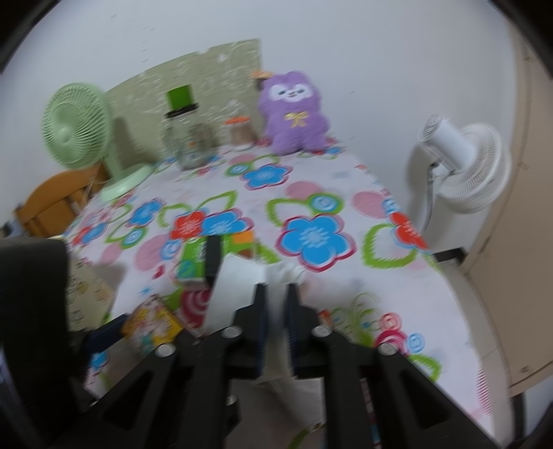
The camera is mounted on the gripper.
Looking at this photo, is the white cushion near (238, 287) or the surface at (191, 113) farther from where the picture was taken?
the surface at (191, 113)

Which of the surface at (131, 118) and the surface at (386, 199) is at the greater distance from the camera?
the surface at (131, 118)

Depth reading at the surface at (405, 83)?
40.3 centimeters

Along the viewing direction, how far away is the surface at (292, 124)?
38.0 centimeters

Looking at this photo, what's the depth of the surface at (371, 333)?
14.0 centimeters

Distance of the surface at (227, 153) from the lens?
47.2 centimeters

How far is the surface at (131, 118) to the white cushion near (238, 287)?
62.2 centimeters

